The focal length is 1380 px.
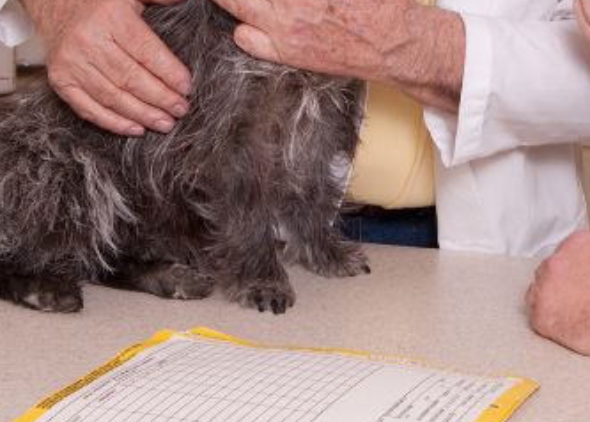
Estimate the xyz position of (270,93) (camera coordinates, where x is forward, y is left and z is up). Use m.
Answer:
(1.64, 0.03, 0.14)

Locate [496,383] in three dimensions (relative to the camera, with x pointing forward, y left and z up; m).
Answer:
(1.29, -0.19, -0.16)

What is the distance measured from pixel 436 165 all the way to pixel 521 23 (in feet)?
0.78

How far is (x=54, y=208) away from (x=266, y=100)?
0.28 metres

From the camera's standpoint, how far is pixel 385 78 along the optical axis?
1649 mm

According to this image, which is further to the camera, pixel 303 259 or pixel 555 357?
pixel 303 259

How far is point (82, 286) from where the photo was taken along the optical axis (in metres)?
1.60

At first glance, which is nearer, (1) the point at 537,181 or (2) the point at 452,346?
(2) the point at 452,346

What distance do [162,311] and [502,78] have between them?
1.64 feet

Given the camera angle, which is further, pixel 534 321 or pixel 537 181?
pixel 537 181

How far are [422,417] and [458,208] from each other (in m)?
0.66

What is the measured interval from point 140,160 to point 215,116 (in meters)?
0.10

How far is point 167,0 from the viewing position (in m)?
1.62

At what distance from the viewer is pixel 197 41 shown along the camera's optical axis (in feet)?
5.30

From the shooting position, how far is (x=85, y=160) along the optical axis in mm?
1620

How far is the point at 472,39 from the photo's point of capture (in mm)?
1673

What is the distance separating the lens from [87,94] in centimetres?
162

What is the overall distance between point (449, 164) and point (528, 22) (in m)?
0.21

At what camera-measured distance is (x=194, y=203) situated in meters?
1.64

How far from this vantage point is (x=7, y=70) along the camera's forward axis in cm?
257

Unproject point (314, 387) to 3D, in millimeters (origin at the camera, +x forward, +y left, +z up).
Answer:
(1250, -18, -158)
